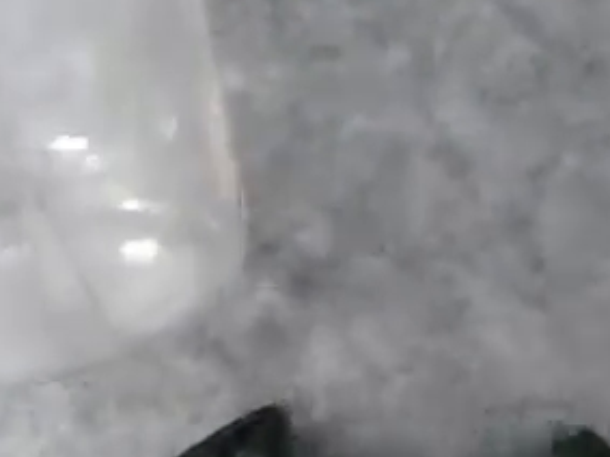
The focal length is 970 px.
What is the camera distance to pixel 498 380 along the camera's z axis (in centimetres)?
14.1

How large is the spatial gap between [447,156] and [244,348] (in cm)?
4.3

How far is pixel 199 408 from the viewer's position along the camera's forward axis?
0.152 metres

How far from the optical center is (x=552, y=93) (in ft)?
0.407

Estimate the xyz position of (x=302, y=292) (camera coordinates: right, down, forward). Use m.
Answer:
(0.000, 0.009, 0.142)

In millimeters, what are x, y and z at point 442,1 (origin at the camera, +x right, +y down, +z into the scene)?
(17, -28, 123)

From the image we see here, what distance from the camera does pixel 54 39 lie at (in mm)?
133

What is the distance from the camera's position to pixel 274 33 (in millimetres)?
128

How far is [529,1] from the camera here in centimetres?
12.1

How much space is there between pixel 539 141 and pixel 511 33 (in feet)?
0.048

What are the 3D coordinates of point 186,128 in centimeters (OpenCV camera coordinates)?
(-1.6, -1.3, 13.5)

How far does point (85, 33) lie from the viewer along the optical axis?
0.132 meters

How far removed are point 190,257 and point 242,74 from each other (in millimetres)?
28

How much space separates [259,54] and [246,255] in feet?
0.094

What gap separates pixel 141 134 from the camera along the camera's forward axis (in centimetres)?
13.6

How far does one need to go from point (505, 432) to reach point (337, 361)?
0.091 feet

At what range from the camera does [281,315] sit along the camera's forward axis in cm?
14.3
